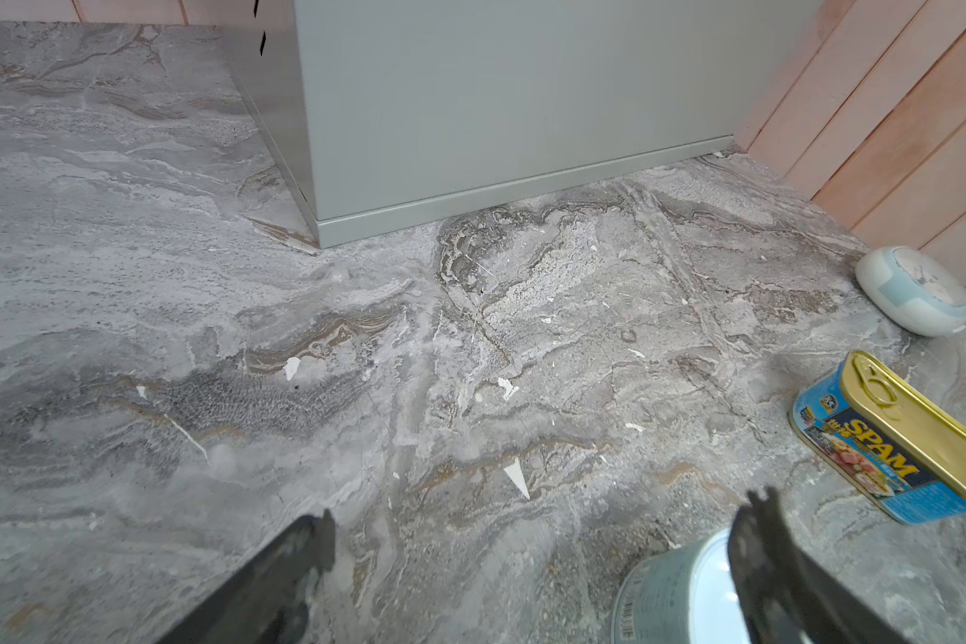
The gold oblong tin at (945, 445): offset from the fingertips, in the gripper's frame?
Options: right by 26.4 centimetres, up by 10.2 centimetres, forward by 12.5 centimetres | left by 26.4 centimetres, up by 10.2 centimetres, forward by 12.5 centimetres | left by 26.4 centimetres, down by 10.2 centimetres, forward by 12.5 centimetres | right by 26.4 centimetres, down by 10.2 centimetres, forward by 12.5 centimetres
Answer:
right by 26.4 centimetres, down by 10.2 centimetres, forward by 12.5 centimetres
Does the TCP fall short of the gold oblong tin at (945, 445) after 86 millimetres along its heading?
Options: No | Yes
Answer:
Yes
